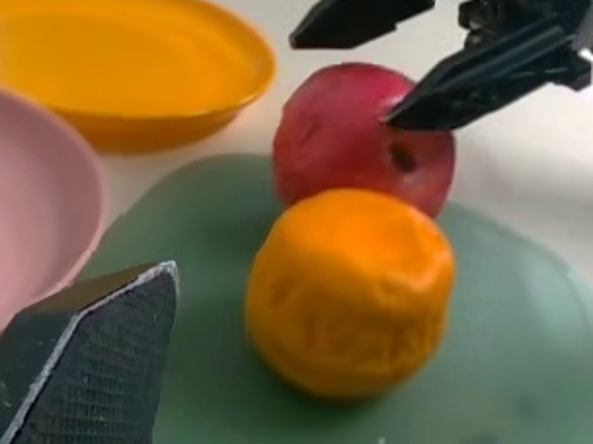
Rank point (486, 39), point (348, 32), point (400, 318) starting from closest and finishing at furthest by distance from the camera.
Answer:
point (400, 318)
point (486, 39)
point (348, 32)

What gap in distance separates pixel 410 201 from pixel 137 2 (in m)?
0.289

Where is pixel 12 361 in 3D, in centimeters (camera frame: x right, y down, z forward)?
(-2.5, 1.3, 7.1)

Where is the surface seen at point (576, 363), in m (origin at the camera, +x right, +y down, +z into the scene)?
(0.114, 0.058, 0.303)

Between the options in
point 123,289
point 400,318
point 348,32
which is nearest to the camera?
point 123,289

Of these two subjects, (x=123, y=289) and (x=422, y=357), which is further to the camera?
(x=422, y=357)

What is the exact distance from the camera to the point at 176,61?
46.4 centimetres

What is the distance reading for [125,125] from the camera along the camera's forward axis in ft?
1.191

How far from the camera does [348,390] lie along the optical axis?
0.793 ft

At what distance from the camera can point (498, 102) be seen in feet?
0.930

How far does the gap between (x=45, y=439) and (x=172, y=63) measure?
41.2 cm

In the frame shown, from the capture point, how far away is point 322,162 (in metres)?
0.294

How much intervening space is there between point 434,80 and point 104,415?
218 millimetres

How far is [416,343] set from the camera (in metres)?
0.238

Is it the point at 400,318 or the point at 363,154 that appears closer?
the point at 400,318

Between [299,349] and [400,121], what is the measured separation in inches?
3.73

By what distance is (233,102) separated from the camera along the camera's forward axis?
425mm

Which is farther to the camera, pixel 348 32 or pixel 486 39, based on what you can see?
pixel 348 32

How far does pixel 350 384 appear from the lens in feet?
0.784

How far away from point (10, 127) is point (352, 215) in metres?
0.169

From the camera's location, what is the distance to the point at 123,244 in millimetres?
306

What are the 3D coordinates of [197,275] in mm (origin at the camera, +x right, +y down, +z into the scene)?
(-37, 21, 299)
